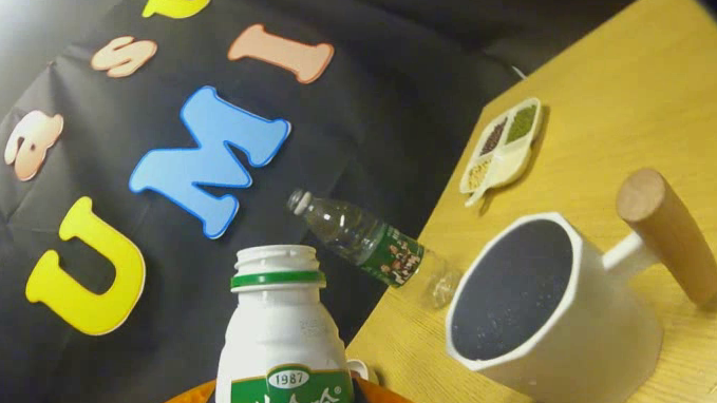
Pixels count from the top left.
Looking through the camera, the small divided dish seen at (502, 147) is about 50 centimeters away.
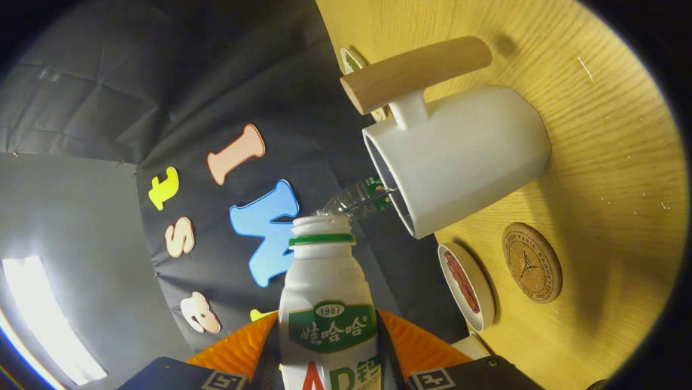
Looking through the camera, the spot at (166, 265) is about 94 centimeters away.
